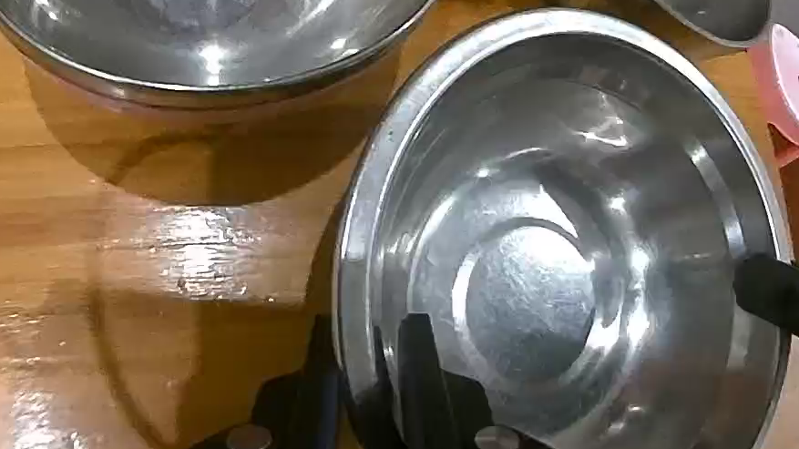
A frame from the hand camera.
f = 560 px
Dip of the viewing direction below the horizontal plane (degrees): 69
